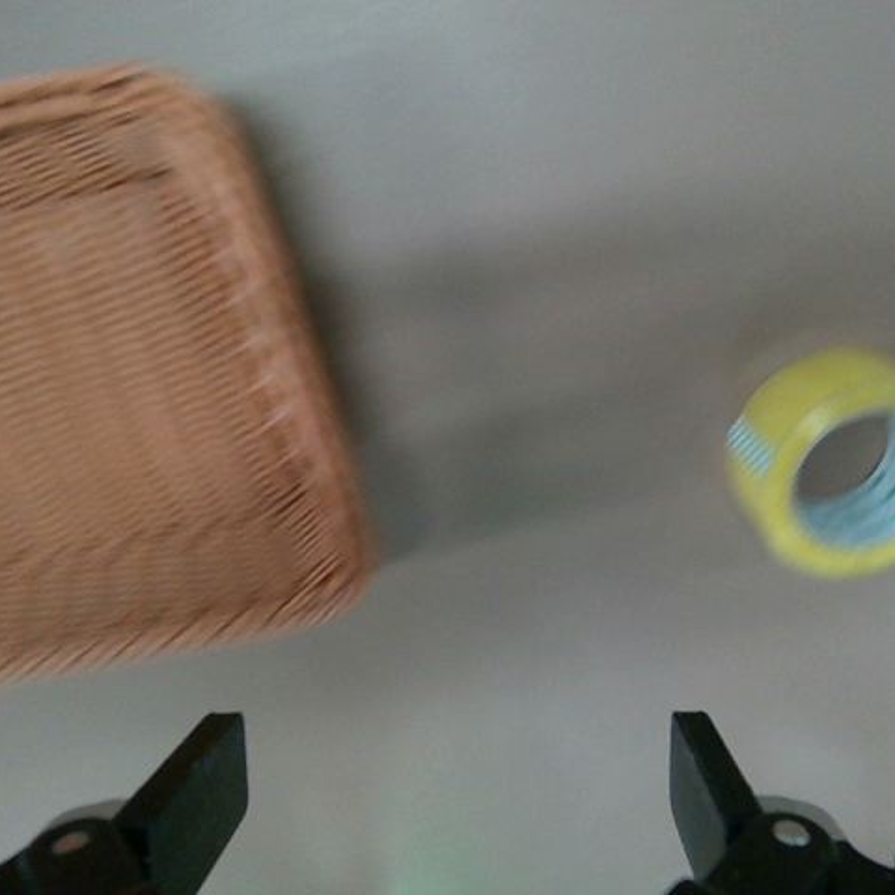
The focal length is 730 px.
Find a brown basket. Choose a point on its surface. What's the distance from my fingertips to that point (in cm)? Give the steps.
Where the fingertips would meet: at (460, 729), depth: about 16.4 cm
Brown basket: at (90, 373), depth: about 34.8 cm
Forward = object depth - fingertip depth = 34.8 - 16.4 = 18.4 cm
Right of the fingertips: about -19.1 cm
Down from the fingertips: about -10.2 cm
Total distance = sqrt(forward^2 + right^2 + down^2) = sqrt(18.4^2 + (-19.1)^2 + (-10.2)^2) = 28.4 cm
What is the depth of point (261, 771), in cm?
46.9
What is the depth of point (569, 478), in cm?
39.7
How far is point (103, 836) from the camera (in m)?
0.105
